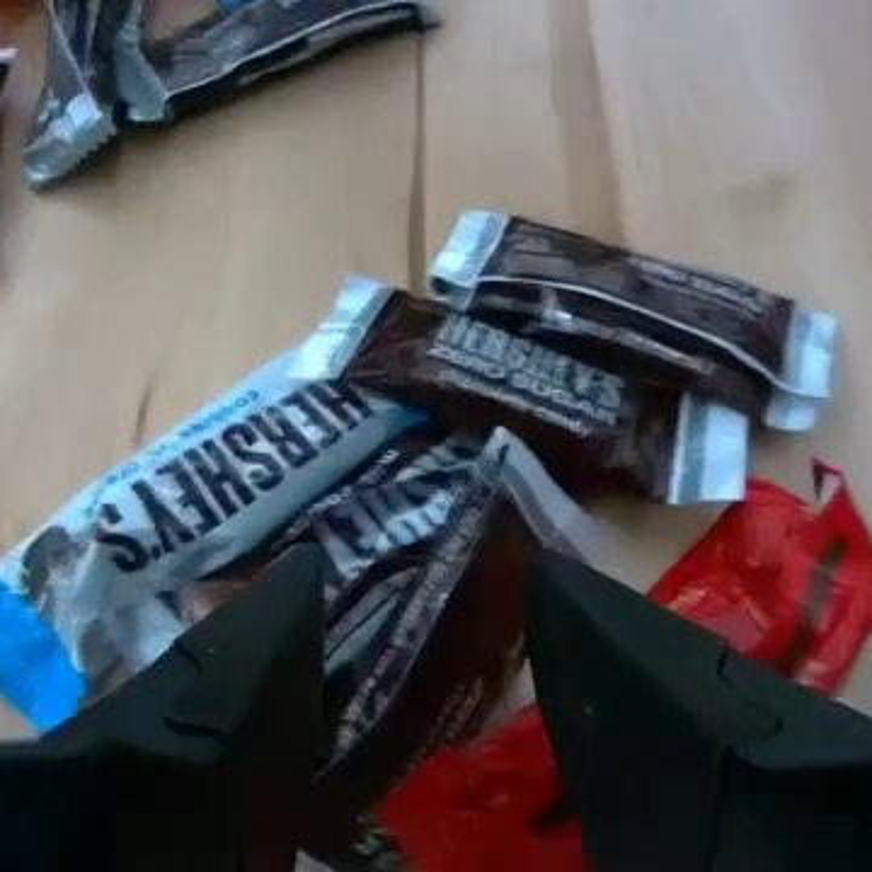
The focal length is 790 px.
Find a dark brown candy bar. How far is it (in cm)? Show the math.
Position in the image: (657, 318)
Opposite edges: (444, 247), (827, 377)
Size in pixels = √((827 - 444)² + (377 - 247)²) = 404 px
Real size ≈ 7.6 cm
Depth = focal length × real size / size in pixels = 790 × 7.6 / 404 = 14.9 cm
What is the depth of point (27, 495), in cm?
15.0
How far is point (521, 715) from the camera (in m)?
0.114
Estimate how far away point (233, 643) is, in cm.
7.5
